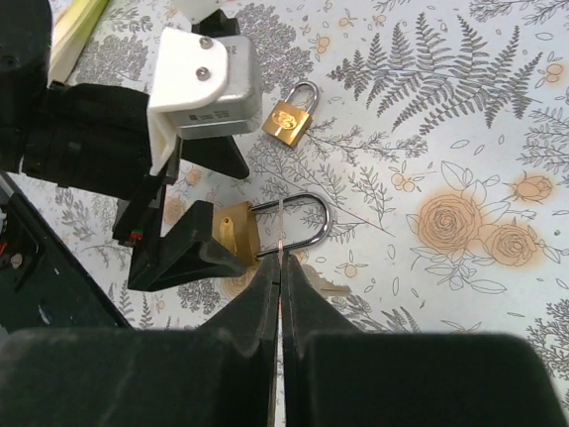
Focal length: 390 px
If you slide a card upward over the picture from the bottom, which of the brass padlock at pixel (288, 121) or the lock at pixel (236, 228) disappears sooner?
The lock.
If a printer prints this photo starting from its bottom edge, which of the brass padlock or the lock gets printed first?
The lock.
